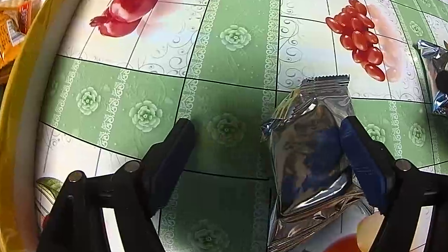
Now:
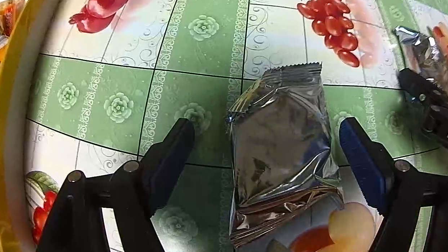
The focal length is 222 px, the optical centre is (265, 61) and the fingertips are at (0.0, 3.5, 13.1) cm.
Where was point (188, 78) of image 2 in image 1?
[221, 88]
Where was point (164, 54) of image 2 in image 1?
[195, 63]
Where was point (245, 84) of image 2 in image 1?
[279, 96]
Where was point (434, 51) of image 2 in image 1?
out of view
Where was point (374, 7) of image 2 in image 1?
[395, 22]
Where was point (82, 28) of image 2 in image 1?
[104, 32]
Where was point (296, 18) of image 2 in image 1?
[325, 31]
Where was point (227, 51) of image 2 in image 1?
[260, 62]
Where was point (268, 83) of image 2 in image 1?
[302, 93]
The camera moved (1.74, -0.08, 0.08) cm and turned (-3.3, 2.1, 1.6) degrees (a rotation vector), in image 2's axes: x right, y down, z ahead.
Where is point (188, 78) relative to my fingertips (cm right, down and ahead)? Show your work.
In image 1: (221, 88)
Lens distortion: too large to triangulate
Depth by eye: about 13.9 cm
Right of the camera: about -5.0 cm
Down from the camera: about 1.2 cm
From the fingertips = (right, down, depth) - fingertips = (-5.0, 1.2, 13.9) - (0.0, 3.5, 13.1) = (-5.0, -2.3, 0.8) cm
Between the fingers? no
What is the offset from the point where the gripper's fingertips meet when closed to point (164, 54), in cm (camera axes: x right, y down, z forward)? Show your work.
In image 1: (195, 63)
Lens distortion: too large to triangulate
Depth by eye: about 14.3 cm
Right of the camera: about -7.1 cm
Down from the camera: about -0.4 cm
From the fingertips = (right, down, depth) - fingertips = (-7.1, -0.4, 14.3) - (0.0, 3.5, 13.1) = (-7.1, -3.9, 1.2) cm
Between the fingers? no
